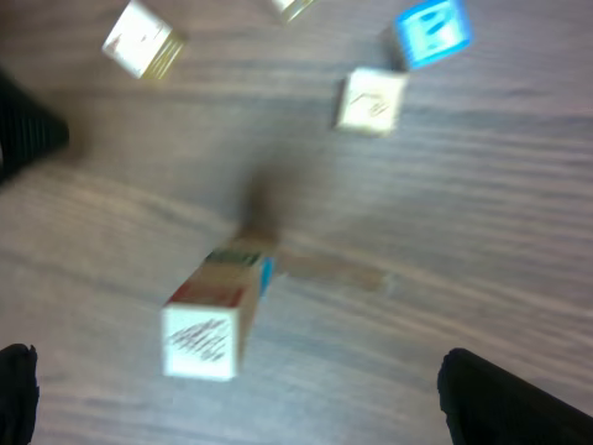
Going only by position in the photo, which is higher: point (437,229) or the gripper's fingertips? Point (437,229).
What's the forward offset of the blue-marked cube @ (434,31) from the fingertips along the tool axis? 15.9 cm.
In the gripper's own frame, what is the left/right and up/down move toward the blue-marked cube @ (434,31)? Right by 9.6 cm / up by 7.5 cm.
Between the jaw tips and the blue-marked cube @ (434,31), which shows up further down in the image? The jaw tips.
